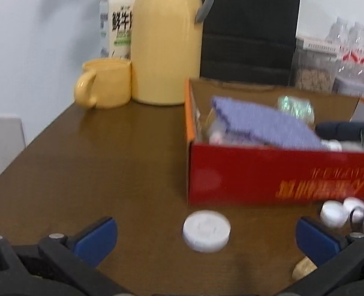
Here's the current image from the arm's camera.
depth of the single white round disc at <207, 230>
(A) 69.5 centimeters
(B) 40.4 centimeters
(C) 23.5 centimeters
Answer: C
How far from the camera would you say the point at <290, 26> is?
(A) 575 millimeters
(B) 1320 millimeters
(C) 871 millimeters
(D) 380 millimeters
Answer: A
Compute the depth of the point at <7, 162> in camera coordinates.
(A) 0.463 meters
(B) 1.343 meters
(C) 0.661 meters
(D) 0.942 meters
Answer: D
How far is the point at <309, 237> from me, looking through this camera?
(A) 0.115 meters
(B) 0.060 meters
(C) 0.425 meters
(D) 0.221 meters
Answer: A
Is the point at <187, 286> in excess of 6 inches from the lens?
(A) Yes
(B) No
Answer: A
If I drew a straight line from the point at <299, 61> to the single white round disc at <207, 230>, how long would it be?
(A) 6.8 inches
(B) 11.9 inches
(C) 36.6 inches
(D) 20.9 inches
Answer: D
